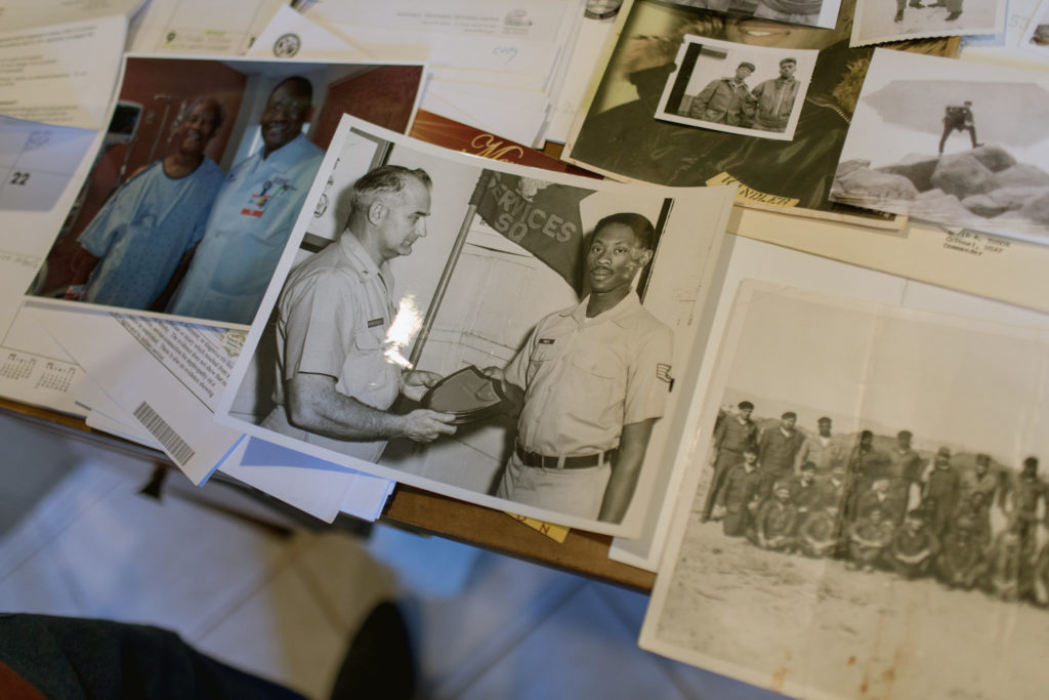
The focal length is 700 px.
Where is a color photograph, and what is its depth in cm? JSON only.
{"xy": [207, 181], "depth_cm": 37.4}
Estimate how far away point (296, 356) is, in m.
0.310
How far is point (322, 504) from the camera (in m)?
0.307
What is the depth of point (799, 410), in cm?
28.3
